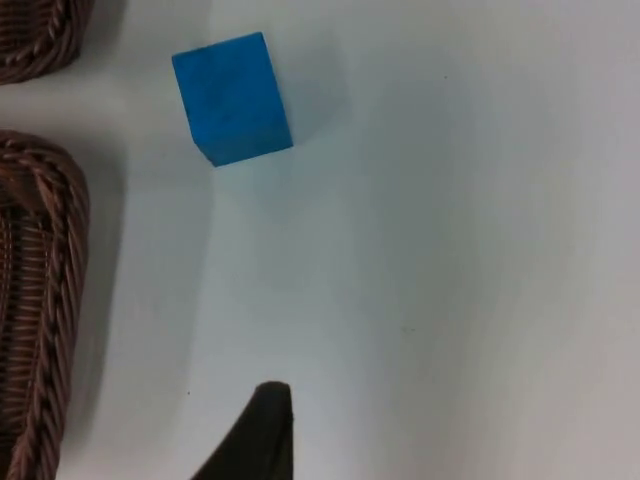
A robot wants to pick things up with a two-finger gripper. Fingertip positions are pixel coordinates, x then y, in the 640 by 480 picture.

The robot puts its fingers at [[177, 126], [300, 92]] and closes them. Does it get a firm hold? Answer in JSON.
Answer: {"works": true}

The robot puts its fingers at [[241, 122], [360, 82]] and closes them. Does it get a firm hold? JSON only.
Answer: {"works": false, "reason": "finger_hits_object"}

